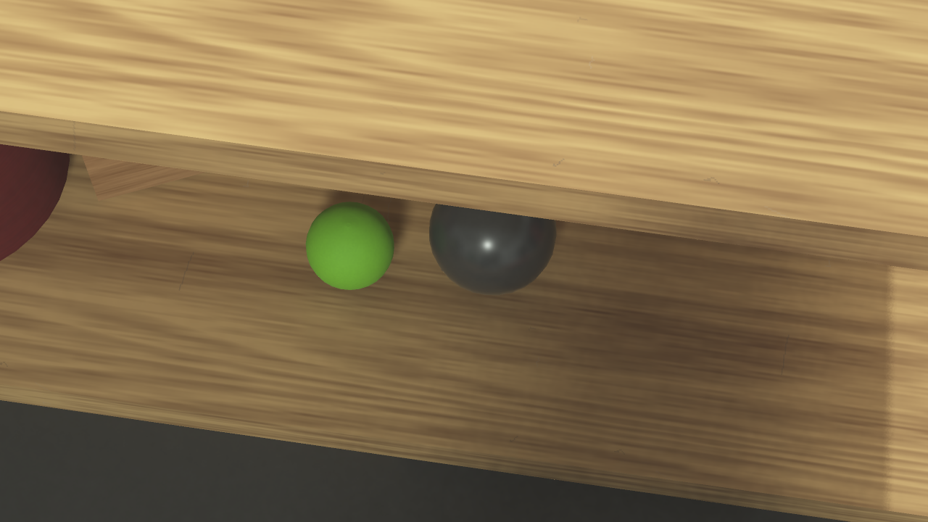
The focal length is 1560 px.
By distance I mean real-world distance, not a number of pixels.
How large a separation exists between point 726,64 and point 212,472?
0.735 feet

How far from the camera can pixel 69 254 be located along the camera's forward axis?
50.2 centimetres

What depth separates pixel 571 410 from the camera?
48.2 cm

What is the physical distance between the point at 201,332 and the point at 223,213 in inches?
1.69

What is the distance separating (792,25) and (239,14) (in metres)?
0.123

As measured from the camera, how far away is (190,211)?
1.673ft

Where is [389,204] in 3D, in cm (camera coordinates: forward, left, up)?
(51.3, 2.4, 1.9)

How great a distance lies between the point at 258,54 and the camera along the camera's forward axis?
341 millimetres

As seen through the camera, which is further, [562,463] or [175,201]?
[175,201]

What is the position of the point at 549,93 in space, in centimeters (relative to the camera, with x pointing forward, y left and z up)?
(33.8, -1.8, 3.6)

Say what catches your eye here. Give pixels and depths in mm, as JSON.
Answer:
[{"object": "ball", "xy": [490, 248], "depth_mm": 468}]

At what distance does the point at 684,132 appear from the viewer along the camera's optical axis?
335 mm

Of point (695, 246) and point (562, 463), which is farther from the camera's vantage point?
point (695, 246)

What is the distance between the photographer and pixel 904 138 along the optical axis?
1.102ft

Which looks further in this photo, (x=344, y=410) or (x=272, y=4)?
(x=344, y=410)

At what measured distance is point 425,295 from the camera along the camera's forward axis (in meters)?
0.498

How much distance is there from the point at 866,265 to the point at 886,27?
172 mm

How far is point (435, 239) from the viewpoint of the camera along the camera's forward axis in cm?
47.8
